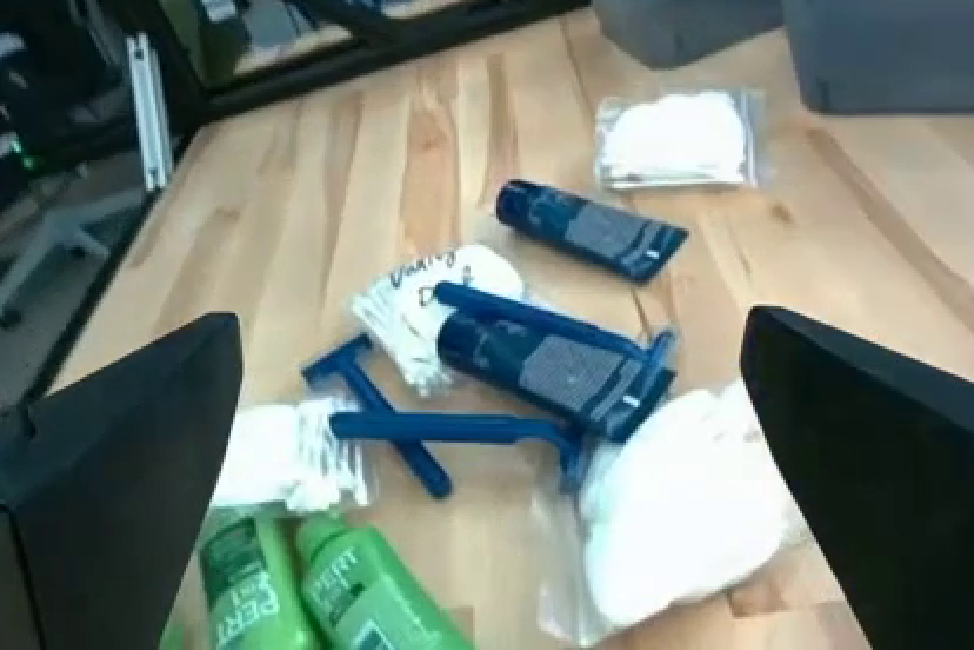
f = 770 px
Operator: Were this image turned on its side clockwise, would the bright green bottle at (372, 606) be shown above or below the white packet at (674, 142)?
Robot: above
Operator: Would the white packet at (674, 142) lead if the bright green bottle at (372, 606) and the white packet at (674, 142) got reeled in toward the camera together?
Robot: no
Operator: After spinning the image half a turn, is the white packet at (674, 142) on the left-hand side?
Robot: yes
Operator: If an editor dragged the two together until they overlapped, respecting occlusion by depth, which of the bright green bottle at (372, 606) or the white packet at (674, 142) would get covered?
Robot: the white packet
